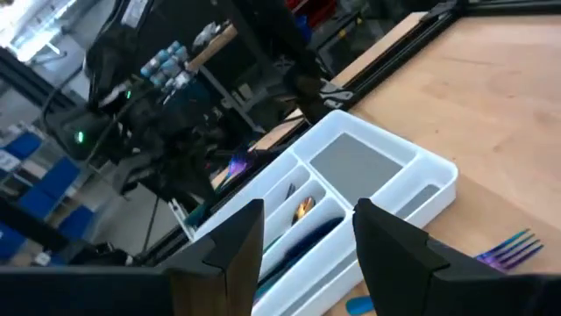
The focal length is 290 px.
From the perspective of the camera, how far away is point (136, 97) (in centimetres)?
39.9

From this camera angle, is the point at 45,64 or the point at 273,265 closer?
the point at 273,265

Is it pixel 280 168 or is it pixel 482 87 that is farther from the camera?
pixel 280 168

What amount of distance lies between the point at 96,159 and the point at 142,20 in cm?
21.2

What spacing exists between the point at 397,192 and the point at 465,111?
181 millimetres

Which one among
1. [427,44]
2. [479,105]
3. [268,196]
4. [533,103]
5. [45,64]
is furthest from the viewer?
[45,64]

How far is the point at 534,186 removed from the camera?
0.980 ft

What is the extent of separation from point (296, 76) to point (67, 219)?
167.81 inches

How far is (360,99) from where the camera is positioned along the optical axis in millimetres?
628

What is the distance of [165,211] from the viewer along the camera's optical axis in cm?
317.5

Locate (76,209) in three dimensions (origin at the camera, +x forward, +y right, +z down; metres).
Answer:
(3.944, -2.868, 0.692)

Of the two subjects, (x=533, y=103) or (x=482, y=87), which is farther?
(x=482, y=87)

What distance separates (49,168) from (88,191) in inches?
38.46

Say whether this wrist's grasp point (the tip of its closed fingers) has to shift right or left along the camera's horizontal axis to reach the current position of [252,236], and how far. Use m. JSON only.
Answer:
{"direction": "left", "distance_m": 0.019}

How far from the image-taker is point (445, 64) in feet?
1.734

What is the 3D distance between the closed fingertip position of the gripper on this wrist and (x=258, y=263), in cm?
2.9

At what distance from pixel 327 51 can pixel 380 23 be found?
537 mm

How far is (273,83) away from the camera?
1.857 feet

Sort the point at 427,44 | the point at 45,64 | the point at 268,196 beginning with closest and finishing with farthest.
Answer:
the point at 268,196, the point at 427,44, the point at 45,64

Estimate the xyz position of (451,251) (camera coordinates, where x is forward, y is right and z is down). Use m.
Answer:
(0.066, 0.040, 0.021)

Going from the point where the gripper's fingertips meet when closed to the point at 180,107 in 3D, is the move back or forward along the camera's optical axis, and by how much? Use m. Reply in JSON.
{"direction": "forward", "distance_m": 0.263}

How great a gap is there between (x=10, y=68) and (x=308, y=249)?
0.542 metres

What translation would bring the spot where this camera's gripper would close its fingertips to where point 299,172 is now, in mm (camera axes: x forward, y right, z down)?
(402, 22, 4)

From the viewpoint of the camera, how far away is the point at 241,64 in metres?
2.998

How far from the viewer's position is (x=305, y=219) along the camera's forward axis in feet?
1.372

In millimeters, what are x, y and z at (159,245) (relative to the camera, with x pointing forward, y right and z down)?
(712, -305, 215)

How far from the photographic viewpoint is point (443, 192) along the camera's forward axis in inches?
12.41
